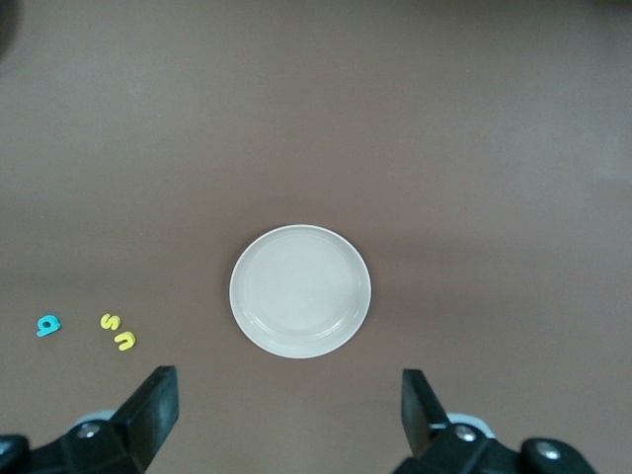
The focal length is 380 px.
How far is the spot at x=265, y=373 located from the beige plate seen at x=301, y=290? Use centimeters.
14.7
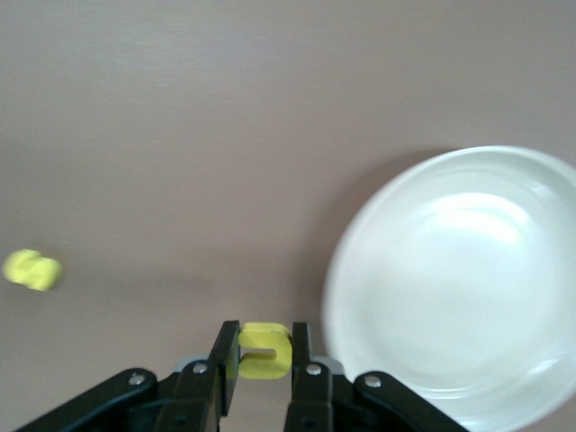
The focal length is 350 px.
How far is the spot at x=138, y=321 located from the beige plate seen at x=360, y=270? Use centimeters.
15.2
